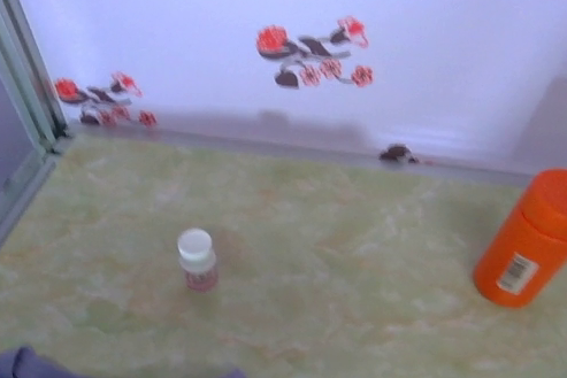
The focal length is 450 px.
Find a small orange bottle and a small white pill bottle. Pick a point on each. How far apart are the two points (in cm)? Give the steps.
Small orange bottle: at (559, 209), depth ~ 29.2 cm
Small white pill bottle: at (194, 243), depth ~ 33.9 cm
Gap across the image ~ 24.6 cm
Depth gap = 33.9 - 29.2 = 4.7 cm
Straight-line distance = sqrt(gap across the image**2 + depth gap**2) = sqrt(24.6**2 + 4.7**2) = 25.0 cm
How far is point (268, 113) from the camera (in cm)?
48.6
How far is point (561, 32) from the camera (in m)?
0.382
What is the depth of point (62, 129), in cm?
52.7
